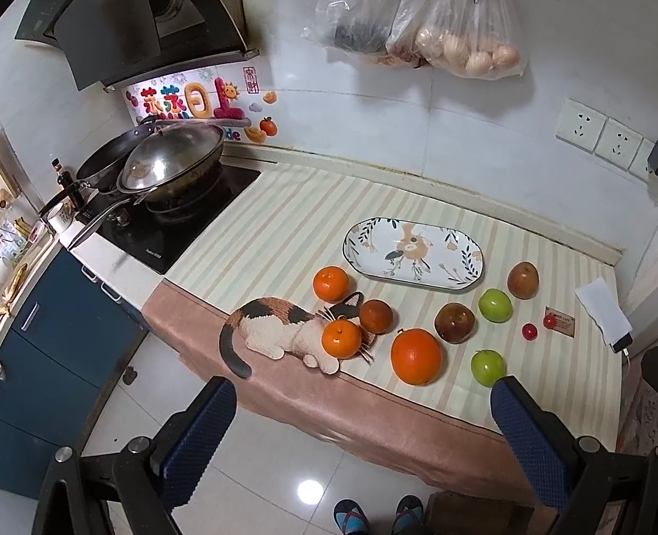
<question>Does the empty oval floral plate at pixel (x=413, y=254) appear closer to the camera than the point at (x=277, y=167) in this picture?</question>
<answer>yes</answer>
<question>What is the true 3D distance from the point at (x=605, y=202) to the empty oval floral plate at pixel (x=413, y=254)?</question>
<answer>46.4 cm</answer>
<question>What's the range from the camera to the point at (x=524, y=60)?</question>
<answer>34.9 cm</answer>
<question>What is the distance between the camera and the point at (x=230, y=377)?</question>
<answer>51.9 cm</answer>
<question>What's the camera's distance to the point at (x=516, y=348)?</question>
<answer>45.9 cm</answer>
